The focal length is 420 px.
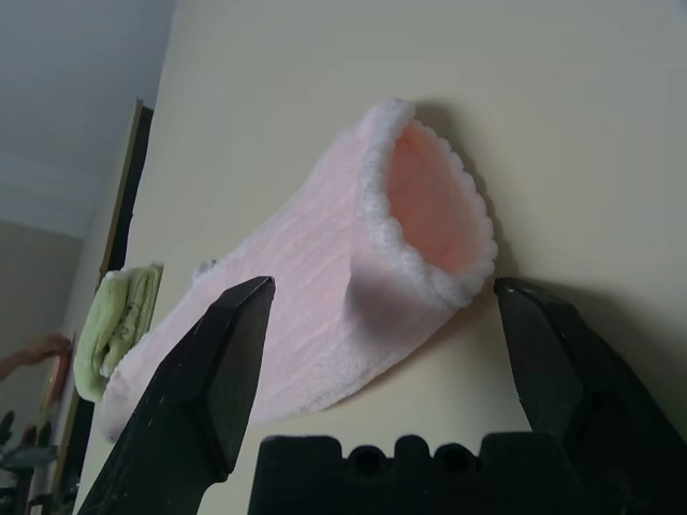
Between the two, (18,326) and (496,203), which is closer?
(496,203)

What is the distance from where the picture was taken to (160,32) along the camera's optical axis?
1.21 meters

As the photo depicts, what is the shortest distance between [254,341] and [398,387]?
67mm

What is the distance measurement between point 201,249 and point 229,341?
1.080ft

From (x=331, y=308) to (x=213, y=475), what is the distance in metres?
0.10

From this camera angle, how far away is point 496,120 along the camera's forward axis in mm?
148

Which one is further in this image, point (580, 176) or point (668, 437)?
point (580, 176)

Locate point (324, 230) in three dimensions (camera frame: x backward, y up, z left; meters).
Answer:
(-0.194, 0.013, 0.006)

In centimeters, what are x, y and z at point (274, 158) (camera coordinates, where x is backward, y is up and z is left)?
(-30.7, 7.2, 4.5)

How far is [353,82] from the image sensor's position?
238mm

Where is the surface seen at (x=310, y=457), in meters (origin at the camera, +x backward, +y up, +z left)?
(-0.065, -0.031, 0.004)

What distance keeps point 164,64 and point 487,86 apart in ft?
3.49

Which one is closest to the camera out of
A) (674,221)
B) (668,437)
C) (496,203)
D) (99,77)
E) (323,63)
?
(668,437)

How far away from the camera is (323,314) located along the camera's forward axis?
182 mm

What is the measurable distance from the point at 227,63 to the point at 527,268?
477 millimetres

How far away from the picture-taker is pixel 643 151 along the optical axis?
0.11m

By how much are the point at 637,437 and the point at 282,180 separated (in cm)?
24.5

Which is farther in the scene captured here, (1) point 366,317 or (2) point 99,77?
(2) point 99,77

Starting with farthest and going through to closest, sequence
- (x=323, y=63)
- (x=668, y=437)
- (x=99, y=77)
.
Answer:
(x=99, y=77), (x=323, y=63), (x=668, y=437)

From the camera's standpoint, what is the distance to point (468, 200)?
5.48 inches

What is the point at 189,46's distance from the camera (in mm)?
768

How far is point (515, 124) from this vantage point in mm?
141

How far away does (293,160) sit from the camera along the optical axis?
10.98 inches
